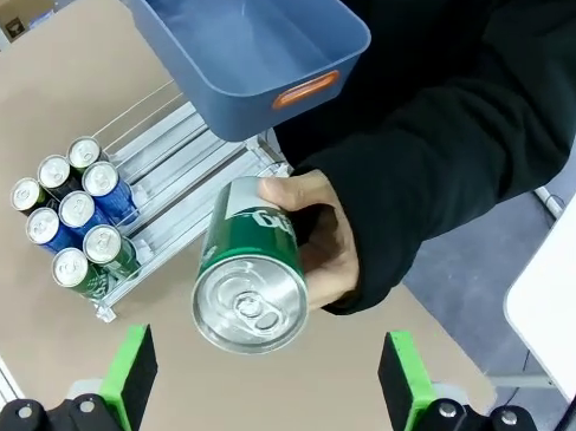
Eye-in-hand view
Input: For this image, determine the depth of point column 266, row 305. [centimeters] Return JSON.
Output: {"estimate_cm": 21}
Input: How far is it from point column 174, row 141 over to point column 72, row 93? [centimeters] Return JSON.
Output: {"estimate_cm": 25}
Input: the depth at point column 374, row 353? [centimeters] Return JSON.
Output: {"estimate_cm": 63}
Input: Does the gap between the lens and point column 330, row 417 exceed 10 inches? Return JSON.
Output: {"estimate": true}
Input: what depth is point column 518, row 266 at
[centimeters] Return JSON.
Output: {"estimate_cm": 169}
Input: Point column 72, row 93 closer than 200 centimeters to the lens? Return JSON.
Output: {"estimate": true}
